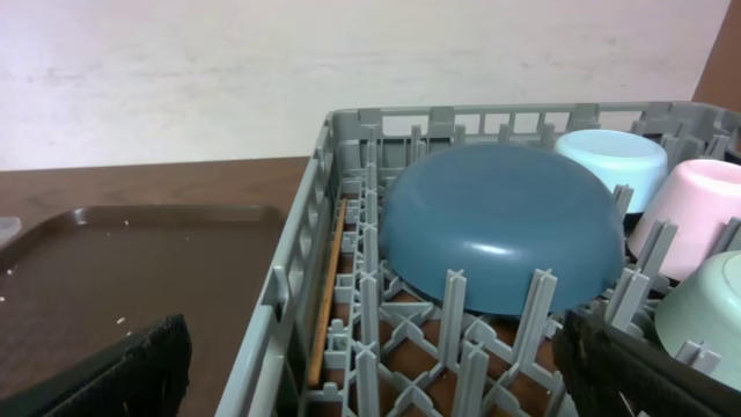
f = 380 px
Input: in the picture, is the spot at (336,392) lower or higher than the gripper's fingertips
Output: In the picture, the spot at (336,392) appears lower than the gripper's fingertips.
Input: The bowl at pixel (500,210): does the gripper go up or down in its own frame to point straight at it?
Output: In the gripper frame, pointing straight at the bowl at pixel (500,210) requires the gripper to move down.
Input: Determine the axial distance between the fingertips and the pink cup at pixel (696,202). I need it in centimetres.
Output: In the gripper's forward direction, the gap from the tips to the pink cup at pixel (696,202) measures 19 centimetres.
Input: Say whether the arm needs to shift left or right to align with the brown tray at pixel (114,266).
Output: Relative to the gripper, the brown tray at pixel (114,266) is on the left.
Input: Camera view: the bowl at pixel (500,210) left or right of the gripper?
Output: Measured against the claw, the bowl at pixel (500,210) lies right.
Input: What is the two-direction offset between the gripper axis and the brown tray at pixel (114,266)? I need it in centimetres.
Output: The in-plane displacement from the gripper axis to the brown tray at pixel (114,266) amounts to 26 centimetres left and 14 centimetres down.
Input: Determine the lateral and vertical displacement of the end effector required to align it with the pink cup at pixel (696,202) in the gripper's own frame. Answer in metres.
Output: The in-plane displacement from the gripper axis to the pink cup at pixel (696,202) amounts to 0.25 metres right and 0.04 metres down.
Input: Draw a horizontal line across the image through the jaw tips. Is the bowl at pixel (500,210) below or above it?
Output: The bowl at pixel (500,210) appears above the jaw tips in the image.
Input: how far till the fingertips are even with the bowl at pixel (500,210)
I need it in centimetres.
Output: The bowl at pixel (500,210) lies ahead of the gripper tips, along the gripper axis, by 17 centimetres.
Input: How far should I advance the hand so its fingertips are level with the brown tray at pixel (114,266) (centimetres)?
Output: Counting only the direction the gripper points, the brown tray at pixel (114,266) is ahead of the jaw tips by 25 centimetres.
